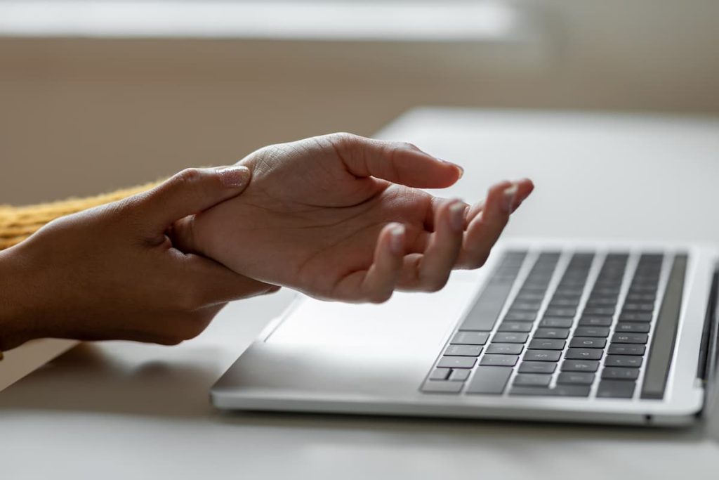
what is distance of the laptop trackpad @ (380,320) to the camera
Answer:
I'd estimate 71.3 centimeters.
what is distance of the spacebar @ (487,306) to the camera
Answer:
I'd estimate 71.6 centimeters.
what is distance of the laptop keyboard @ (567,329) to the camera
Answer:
I'd estimate 67.2 centimeters.
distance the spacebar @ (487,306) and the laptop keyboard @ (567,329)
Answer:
Approximately 5.5 centimeters.
